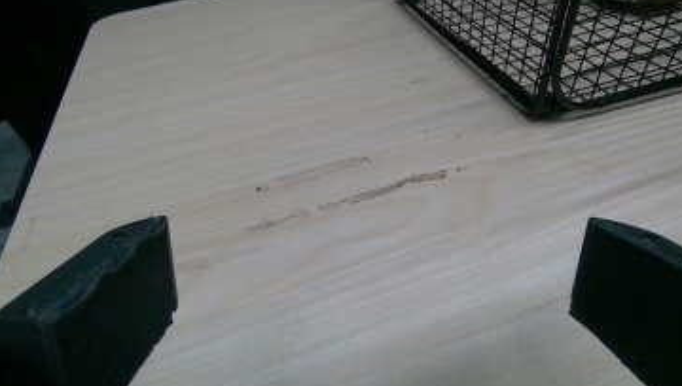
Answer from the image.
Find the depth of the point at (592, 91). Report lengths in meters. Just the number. 0.224
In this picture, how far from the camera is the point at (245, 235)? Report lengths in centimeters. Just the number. 18.0
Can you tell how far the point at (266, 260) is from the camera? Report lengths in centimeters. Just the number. 16.9
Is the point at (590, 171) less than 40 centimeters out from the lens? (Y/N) Y.
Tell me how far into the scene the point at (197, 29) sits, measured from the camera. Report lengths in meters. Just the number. 0.363
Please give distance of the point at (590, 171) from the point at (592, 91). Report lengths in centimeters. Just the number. 6.6
